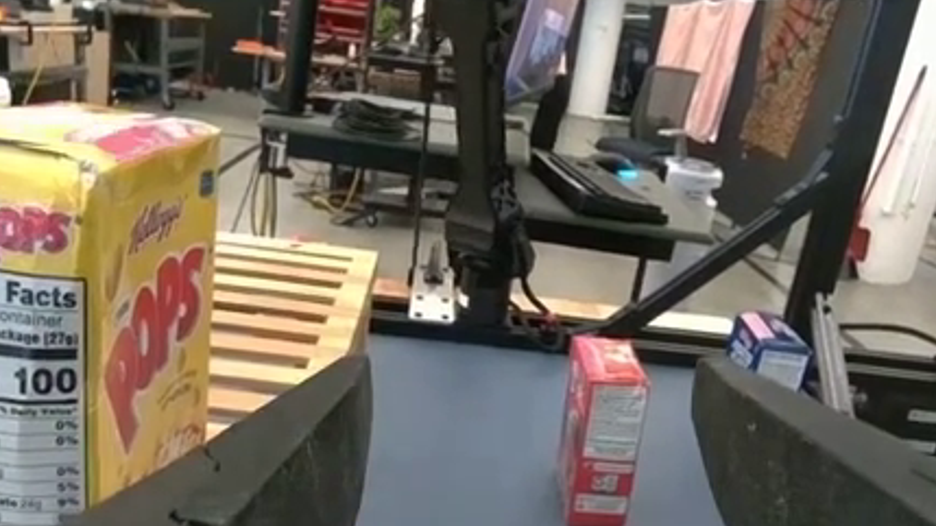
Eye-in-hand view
Q: Say the depth of the yellow boxes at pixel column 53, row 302. Measure in inches.
A: 5.0 inches.
Q: Find the left/right offset of the yellow boxes relative to the tips of the gripper. Measure in inches.
A: Left by 3.4 inches.
Q: In the camera on the hand, the yellow boxes are how much up or down from the gripper center line (inches)?
A: Up by 0.2 inches.
